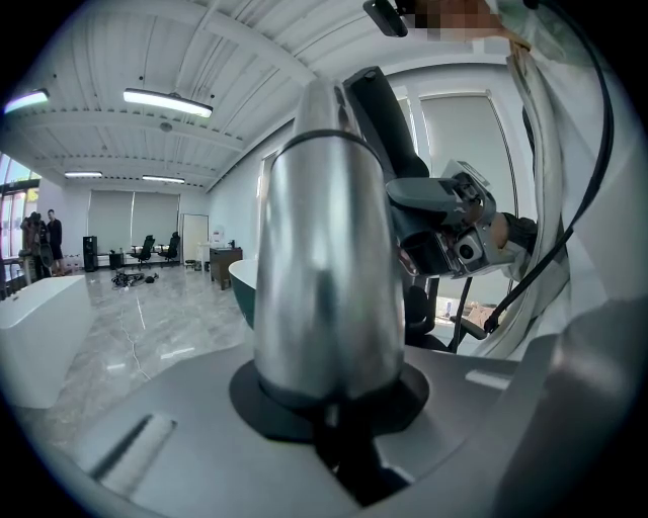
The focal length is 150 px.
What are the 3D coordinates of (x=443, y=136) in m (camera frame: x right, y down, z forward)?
(1.119, -1.115, 0.969)

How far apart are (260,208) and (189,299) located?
6.625 ft

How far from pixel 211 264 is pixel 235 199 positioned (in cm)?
160.0

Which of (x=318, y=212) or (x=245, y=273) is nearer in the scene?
(x=318, y=212)

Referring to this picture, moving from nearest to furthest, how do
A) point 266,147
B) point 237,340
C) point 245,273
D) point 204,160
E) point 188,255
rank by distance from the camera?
1. point 237,340
2. point 245,273
3. point 266,147
4. point 204,160
5. point 188,255

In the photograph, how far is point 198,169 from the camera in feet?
10.936

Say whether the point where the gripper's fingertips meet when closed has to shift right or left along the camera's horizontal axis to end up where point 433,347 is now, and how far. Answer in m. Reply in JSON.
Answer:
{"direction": "right", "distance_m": 0.618}

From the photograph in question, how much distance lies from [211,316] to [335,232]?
7.480 ft

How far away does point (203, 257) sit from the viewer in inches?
152.60

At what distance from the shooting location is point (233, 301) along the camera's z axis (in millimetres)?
2169

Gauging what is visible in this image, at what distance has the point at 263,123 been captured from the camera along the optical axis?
6.614 ft

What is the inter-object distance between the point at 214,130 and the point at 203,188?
331.4cm

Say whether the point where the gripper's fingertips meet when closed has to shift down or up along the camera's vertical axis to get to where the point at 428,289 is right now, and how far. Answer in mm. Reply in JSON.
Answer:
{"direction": "down", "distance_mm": 162}

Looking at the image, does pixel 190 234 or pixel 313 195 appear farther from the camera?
pixel 190 234

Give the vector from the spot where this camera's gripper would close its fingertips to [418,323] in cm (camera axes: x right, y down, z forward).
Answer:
(61.8, 38.7, 75.0)

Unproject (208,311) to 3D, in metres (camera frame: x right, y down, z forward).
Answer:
(-1.590, 0.763, 1.758)

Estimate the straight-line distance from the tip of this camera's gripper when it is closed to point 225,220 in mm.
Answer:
4454

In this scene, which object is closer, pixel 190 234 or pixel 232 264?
pixel 232 264

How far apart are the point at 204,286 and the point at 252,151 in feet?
9.956

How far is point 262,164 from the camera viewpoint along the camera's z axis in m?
2.612

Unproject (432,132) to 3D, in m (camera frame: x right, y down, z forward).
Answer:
(1.041, -1.182, 1.020)

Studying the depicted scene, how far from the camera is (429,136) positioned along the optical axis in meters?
1.046

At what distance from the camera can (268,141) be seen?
2.382 m

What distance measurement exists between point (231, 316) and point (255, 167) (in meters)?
2.754

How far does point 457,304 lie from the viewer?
104.5 cm

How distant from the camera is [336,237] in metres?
0.063

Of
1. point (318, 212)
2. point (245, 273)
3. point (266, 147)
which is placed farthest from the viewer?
point (266, 147)
